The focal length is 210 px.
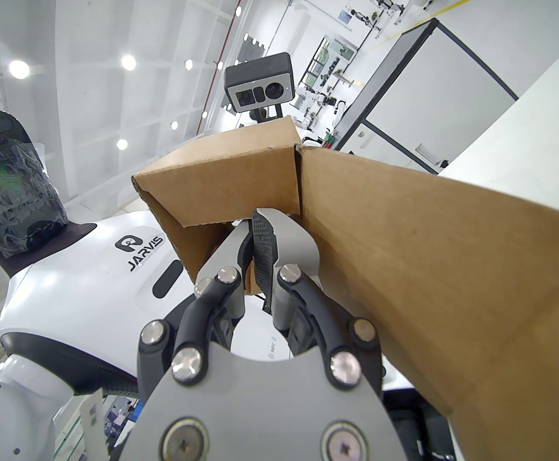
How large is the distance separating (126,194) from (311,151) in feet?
20.232

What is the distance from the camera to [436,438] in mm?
586

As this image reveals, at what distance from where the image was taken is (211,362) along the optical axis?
60 millimetres

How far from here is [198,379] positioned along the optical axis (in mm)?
55

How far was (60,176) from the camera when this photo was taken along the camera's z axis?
368.1 cm

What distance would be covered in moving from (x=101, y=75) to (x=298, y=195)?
210.35 inches

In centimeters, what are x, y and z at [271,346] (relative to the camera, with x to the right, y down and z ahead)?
(0.4, 22.5, 38.9)

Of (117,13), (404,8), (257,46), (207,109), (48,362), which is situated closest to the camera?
(48,362)

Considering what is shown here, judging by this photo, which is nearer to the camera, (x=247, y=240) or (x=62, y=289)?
(x=247, y=240)

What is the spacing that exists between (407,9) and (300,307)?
6388mm

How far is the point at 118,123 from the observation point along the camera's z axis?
14.101 feet

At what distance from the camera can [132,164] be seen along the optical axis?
5.056 metres

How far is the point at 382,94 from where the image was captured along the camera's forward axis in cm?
75.2

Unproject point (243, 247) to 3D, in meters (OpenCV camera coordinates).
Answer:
(-0.013, 0.011, 0.107)

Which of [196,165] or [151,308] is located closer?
[196,165]

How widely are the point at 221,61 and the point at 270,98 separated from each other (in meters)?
7.844

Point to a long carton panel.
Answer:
[415,271]

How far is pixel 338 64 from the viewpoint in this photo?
542.6 centimetres
